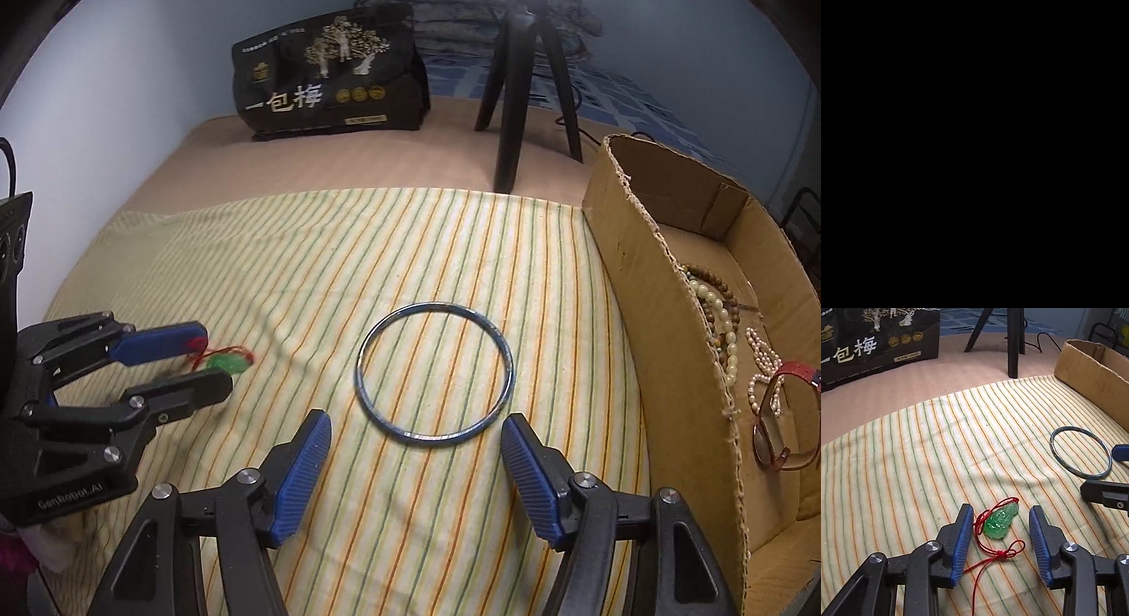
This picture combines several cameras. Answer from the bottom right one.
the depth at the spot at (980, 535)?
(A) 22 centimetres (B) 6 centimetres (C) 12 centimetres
C
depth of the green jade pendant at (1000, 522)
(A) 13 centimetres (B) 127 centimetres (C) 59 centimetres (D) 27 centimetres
A
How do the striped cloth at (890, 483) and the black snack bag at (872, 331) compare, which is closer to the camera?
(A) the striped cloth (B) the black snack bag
A
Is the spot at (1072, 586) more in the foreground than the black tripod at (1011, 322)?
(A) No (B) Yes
B
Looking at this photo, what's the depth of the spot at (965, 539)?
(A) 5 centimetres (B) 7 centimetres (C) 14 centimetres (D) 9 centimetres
D
